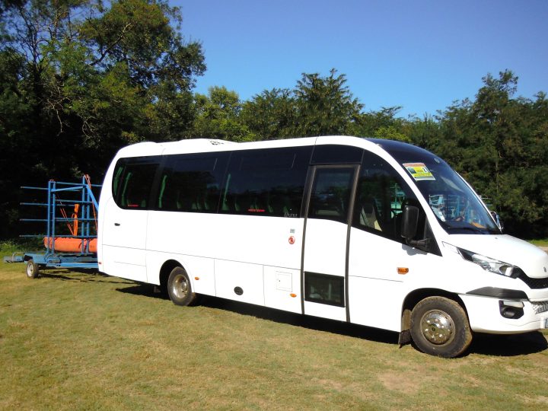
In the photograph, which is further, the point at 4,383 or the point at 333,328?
the point at 333,328

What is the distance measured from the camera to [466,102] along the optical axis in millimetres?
33907

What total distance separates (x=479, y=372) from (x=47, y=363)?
5478 millimetres

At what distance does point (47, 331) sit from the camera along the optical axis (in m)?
8.27

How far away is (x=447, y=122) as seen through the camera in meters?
34.0

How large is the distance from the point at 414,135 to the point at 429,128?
4.17 feet

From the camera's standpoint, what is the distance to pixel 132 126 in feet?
90.5

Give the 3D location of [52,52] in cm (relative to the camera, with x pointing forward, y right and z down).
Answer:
(2325, -1024, -704)

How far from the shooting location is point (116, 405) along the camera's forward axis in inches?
203

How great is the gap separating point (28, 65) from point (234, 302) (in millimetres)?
18381

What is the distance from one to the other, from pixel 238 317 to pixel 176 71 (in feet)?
106

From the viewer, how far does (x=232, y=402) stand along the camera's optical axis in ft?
17.2

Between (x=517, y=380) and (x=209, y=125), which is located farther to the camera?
(x=209, y=125)

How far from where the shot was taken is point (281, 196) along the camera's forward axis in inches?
339

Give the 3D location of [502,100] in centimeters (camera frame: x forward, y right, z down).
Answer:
(3230, 1450, -668)

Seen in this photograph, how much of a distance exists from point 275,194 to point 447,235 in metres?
3.08

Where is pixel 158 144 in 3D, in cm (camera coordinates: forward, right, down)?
(1172, -267, -142)

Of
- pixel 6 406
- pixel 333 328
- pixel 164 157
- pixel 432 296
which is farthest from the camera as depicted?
pixel 164 157

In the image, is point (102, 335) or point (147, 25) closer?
point (102, 335)

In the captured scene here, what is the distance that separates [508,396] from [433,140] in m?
29.9

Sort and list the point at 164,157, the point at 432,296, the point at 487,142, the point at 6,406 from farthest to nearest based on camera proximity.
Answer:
the point at 487,142, the point at 164,157, the point at 432,296, the point at 6,406

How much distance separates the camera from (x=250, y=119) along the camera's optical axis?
3383cm

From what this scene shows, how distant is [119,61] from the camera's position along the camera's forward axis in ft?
115
